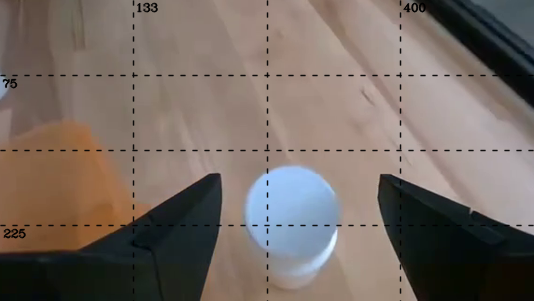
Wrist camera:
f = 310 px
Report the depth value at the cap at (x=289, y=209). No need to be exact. The camera is 4 in from the cap at (x=289, y=209).
